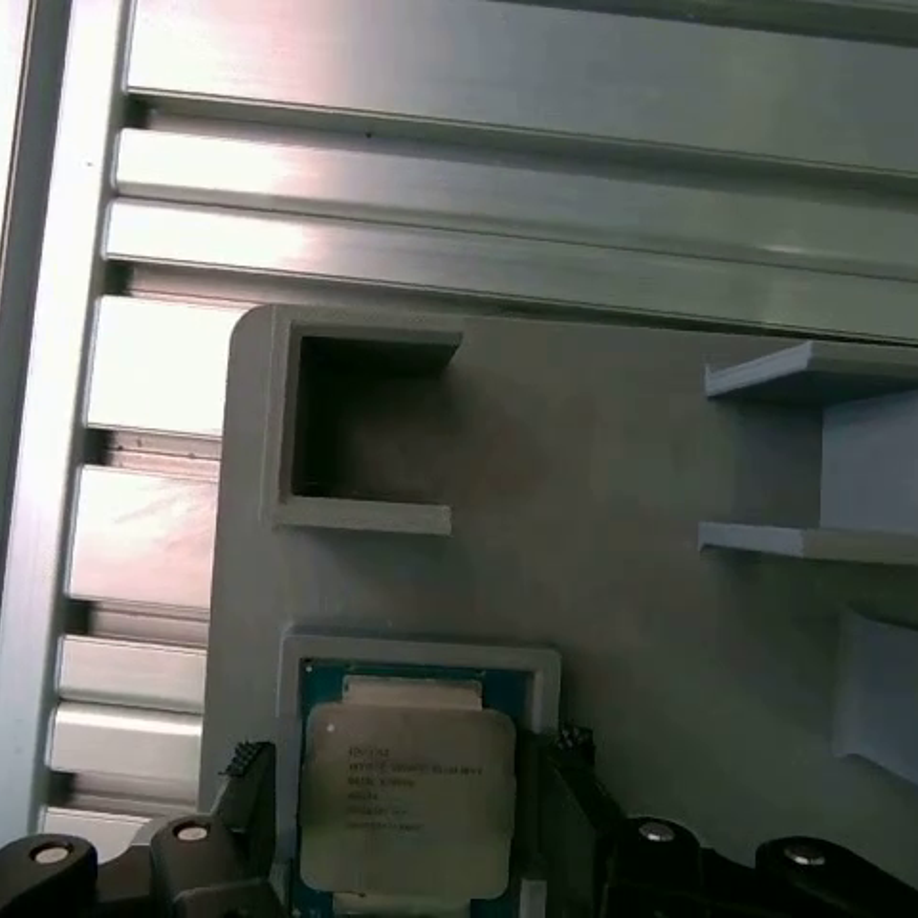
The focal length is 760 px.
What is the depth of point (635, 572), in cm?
16.9
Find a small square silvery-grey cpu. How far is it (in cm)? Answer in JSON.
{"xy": [408, 785], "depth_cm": 15.2}
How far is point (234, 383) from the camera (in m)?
0.172
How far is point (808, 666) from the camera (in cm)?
16.9
